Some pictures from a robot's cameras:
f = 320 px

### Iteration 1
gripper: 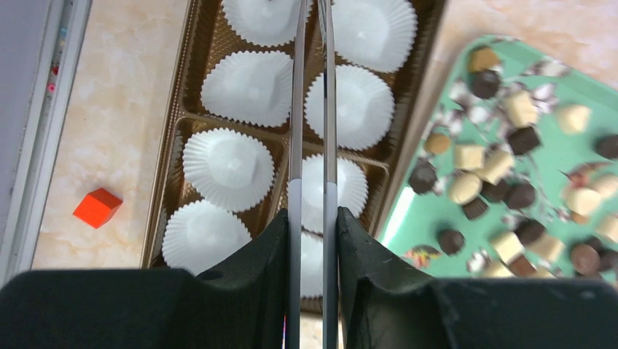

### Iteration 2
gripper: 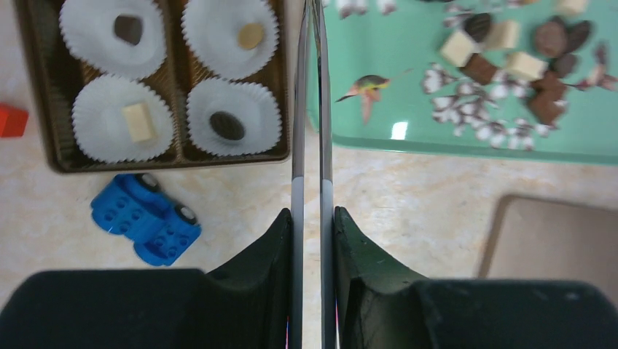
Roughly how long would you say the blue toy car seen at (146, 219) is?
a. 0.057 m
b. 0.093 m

b

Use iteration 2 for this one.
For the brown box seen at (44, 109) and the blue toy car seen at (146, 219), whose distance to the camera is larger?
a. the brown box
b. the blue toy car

b

